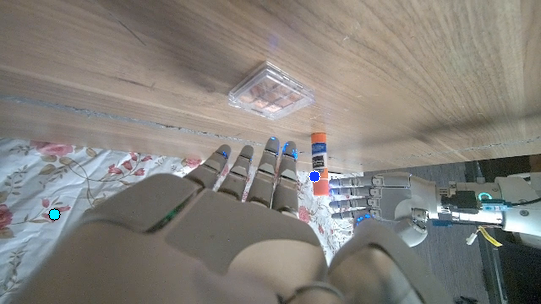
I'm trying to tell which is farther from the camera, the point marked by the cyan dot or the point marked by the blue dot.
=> the point marked by the cyan dot
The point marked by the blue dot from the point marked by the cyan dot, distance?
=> 561 mm
